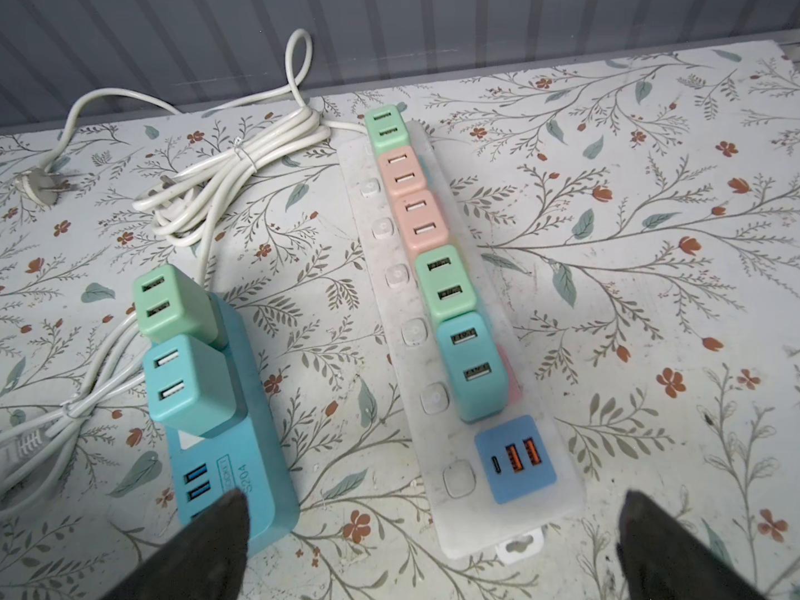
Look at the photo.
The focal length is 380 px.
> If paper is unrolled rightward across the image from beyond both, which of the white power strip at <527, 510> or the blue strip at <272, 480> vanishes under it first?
the blue strip
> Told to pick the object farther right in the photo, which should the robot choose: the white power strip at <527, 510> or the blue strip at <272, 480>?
the white power strip
